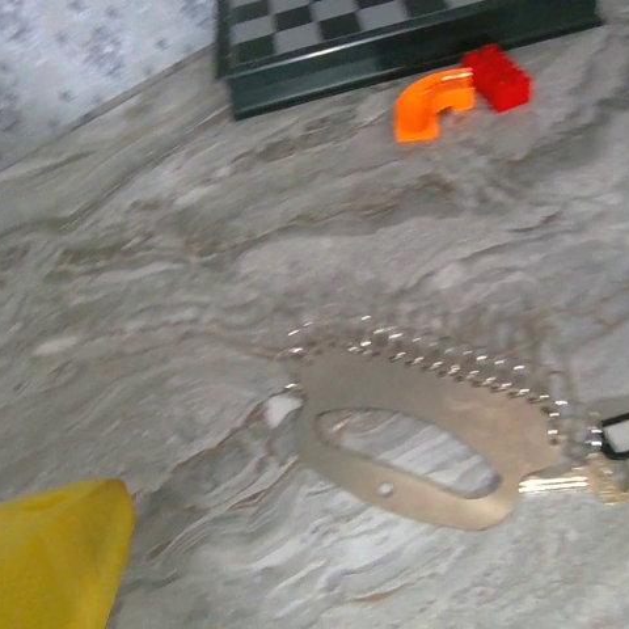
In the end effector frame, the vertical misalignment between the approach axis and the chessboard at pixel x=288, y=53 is 3 in up.
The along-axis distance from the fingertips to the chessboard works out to 17 in.
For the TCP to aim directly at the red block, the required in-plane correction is 4 in right and 3 in up.
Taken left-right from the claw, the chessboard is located 3 in left.
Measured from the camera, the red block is 16 in away.
